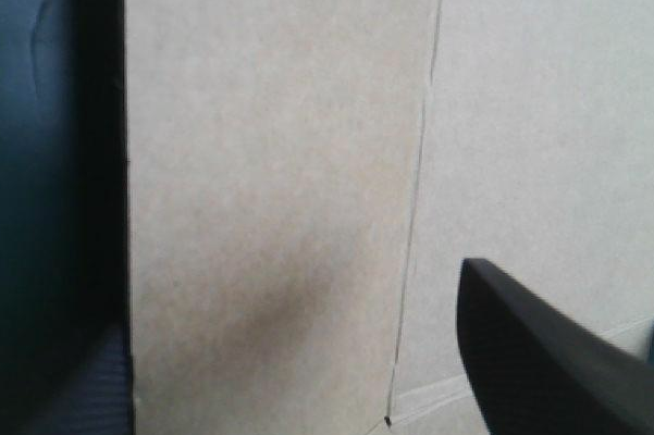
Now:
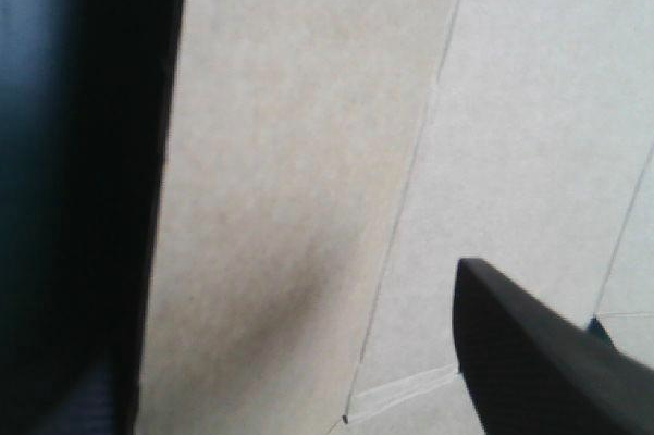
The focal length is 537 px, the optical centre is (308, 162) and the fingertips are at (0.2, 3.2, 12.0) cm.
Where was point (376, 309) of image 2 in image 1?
[404, 309]
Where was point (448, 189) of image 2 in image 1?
[464, 186]
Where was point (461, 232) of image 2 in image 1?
[486, 228]
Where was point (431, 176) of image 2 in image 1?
[442, 174]
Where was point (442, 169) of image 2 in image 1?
[453, 166]
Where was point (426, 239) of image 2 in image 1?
[447, 238]
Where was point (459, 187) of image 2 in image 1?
[475, 184]
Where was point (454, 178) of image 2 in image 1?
[468, 175]
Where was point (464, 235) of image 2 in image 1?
[489, 231]
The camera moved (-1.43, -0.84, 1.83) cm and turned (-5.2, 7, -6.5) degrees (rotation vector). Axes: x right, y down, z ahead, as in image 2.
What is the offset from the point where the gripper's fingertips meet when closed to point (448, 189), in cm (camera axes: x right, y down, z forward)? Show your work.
Same point in image 1: (464, 186)
Lens distortion: small
With the camera's turn undone = (464, 186) rotated by (5.2, -7, 6.5) degrees = (394, 151)
Parallax in x = 394 - 448 = -54 px
Pixels from centre = 394 - 308 = 86 px
Depth = (focal length * move right - pixels from centre * move ahead) / parallax = (537 * (-1.43) - 86 * 1.83) / (-54) = (-767.91 - 157.38) / (-54) = -925.29 / (-54) = 17.1 cm
Right of the camera = (x - centre x) * depth / focal length = (448 - 308) * 17.1 / 537 = 4.5 cm
Down from the camera = (y - centre y) * depth / focal length = (189 - 162) * 17.1 / 537 = 0.9 cm
Offset = (right, down, depth) - fingertips = (4.5, 0.9, 17.1) - (0.2, 3.2, 12.0) = (4.3, -2.3, 5.1) cm
Between the fingers? no
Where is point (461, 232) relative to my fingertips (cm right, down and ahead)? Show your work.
Same point in image 1: (486, 228)
Lens distortion: small
With the camera's turn undone = (486, 228) rotated by (5.2, -7, 6.5) degrees = (409, 193)
Parallax in x = 409 - 461 = -52 px
Pixels from centre = 409 - 308 = 101 px
Depth = (focal length * move right - pixels from centre * move ahead) / parallax = (537 * (-1.43) - 101 * 1.83) / (-52) = (-767.91 - 184.83) / (-52) = -952.74 / (-52) = 18.3 cm
Right of the camera = (x - centre x) * depth / focal length = (461 - 308) * 18.3 / 537 = 5.2 cm
Down from the camera = (y - centre y) * depth / focal length = (232 - 162) * 18.3 / 537 = 2.4 cm
Offset = (right, down, depth) - fingertips = (5.2, 2.4, 18.3) - (0.2, 3.2, 12.0) = (5.0, -0.8, 6.3) cm
Between the fingers? no
